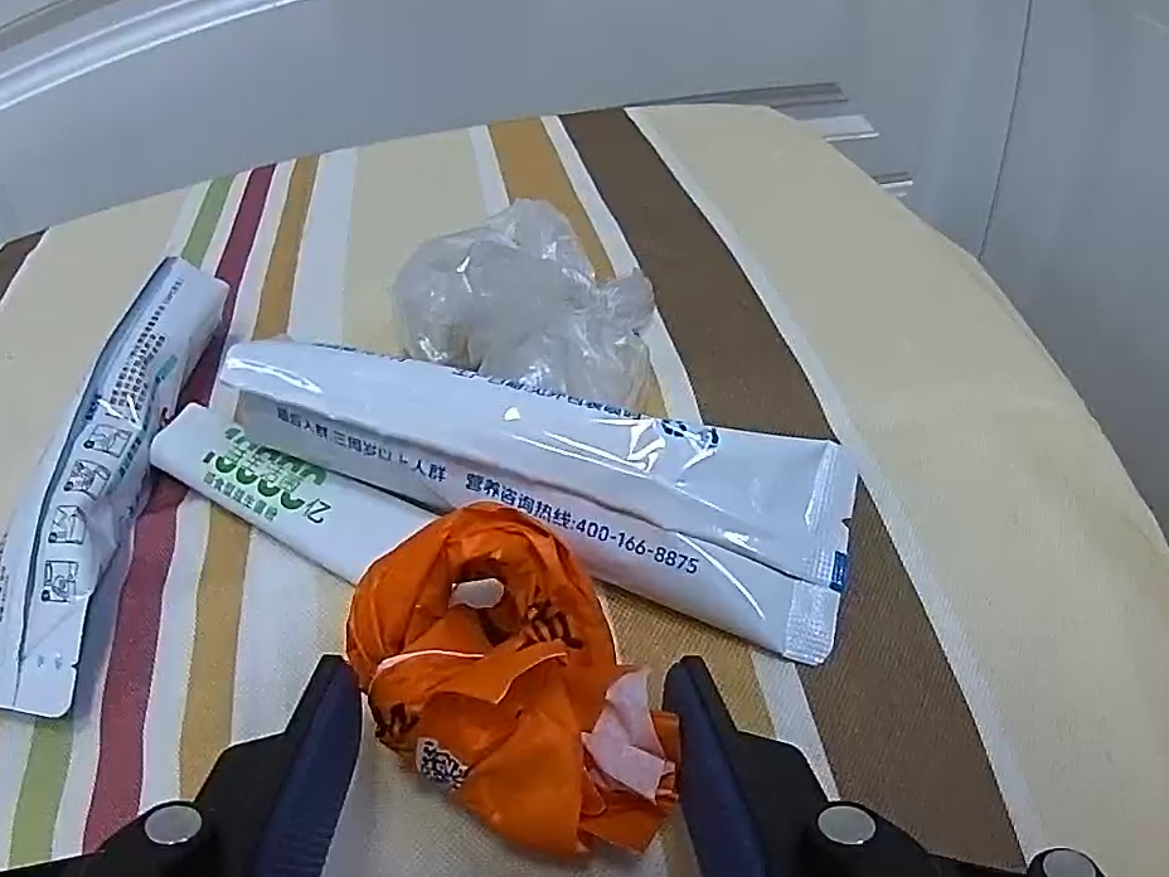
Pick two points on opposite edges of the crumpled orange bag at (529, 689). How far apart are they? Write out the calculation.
Physical size ≈ 3.6 cm
Opposite edges: (404, 762), (614, 641)
Size in the image = √((614 - 404)² + (762 - 641)²) = 242 px
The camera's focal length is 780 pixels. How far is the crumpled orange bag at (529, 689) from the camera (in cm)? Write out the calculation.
Distance from the camera = focal length × physical size / size in the image = 780 × 3.6 / 242 = 11.6 cm
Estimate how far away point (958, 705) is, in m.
0.12
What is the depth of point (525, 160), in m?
0.28
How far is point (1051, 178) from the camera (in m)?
0.45
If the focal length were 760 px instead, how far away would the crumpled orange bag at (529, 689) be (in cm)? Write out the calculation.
Distance from the camera = focal length × physical size / size in the image = 760 × 3.6 / 242 = 11.3 cm
